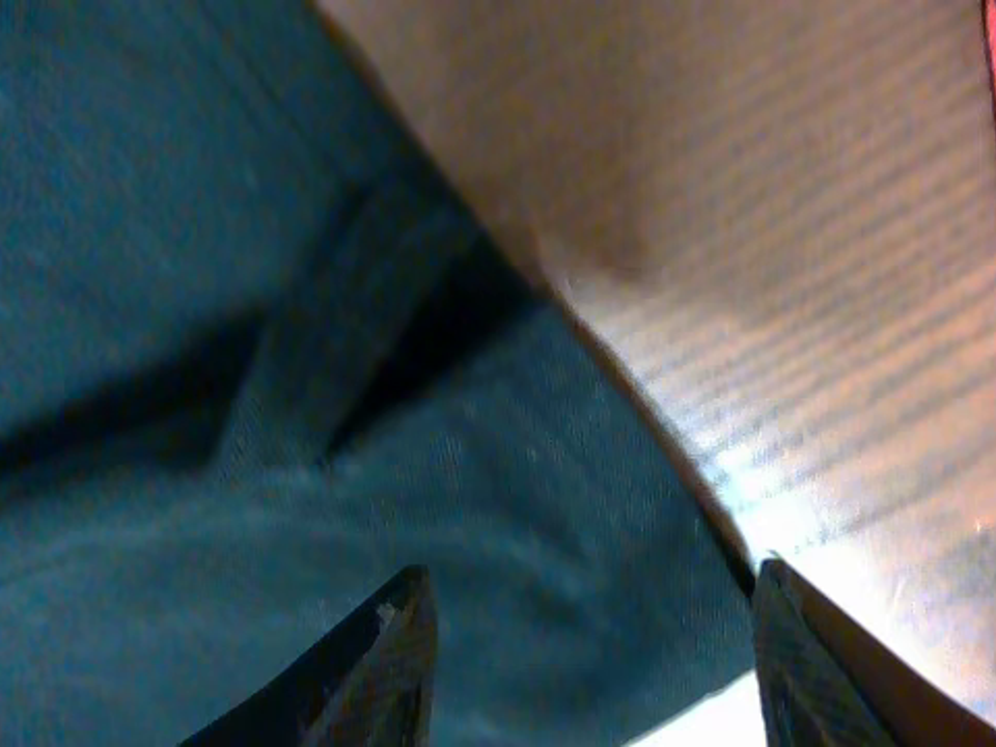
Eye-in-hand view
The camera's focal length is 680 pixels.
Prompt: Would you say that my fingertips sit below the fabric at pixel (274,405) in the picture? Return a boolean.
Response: True.

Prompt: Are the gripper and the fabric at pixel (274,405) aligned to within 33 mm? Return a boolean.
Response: False

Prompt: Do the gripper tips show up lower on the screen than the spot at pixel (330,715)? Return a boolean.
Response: False.

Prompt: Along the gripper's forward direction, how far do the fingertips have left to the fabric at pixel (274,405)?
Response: 56 mm.

